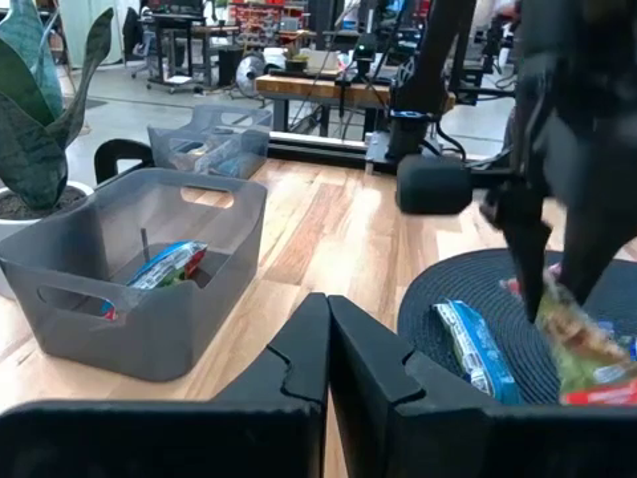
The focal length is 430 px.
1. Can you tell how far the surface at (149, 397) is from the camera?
280 millimeters
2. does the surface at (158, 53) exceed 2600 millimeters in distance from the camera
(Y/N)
Y
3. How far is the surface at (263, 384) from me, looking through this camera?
61 millimeters
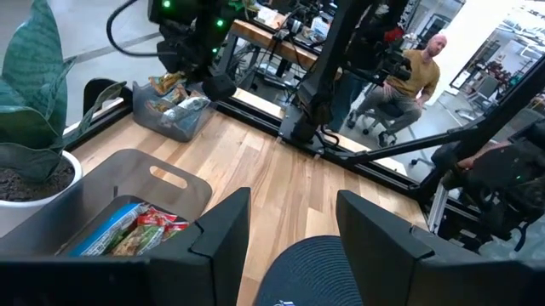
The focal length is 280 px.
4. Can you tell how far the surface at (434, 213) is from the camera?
684 millimeters
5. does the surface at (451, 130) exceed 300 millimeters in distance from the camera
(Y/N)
Y
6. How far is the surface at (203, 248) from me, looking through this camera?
60 millimeters
